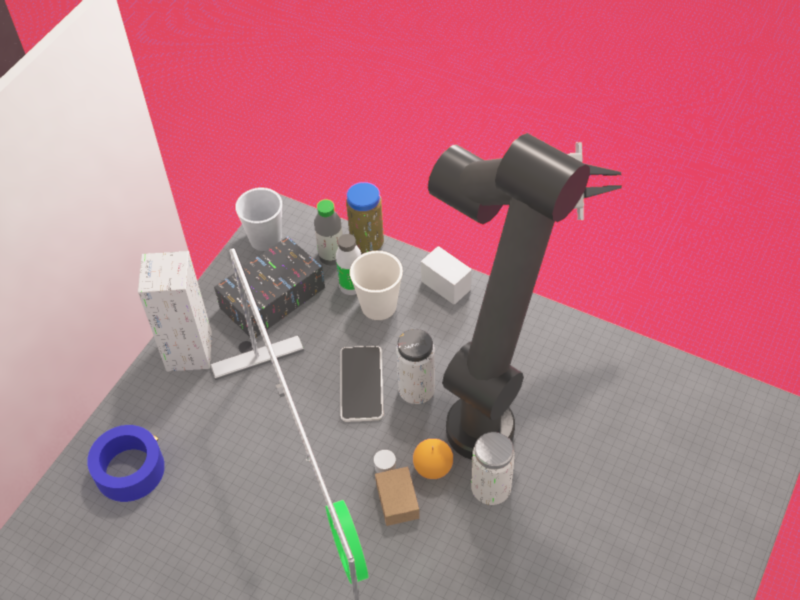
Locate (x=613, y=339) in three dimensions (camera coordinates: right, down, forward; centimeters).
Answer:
(36.9, 6.8, 193.5)

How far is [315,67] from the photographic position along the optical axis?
11.234 feet

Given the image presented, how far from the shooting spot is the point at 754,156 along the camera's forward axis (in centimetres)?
314.8

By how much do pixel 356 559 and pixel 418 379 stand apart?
40.8 centimetres

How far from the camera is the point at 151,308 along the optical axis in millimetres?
1776

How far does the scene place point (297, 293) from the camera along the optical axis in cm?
196.6

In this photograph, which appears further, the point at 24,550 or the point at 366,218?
the point at 366,218

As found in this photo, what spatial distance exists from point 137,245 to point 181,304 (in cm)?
60.9

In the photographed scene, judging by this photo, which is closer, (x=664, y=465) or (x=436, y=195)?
(x=436, y=195)

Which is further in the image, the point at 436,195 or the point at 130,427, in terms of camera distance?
the point at 130,427

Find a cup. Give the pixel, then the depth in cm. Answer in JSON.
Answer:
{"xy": [258, 211], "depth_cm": 207.6}

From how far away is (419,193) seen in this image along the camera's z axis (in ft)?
10.181

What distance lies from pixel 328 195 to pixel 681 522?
164.6 cm

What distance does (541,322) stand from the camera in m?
1.961

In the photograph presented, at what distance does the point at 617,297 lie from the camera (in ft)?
9.414

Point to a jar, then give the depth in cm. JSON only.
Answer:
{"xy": [416, 366], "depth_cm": 177.1}

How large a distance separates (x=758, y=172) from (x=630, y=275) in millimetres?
532

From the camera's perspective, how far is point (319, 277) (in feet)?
6.514

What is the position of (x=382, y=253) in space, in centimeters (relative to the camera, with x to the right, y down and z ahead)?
(-3.0, -8.1, 193.7)
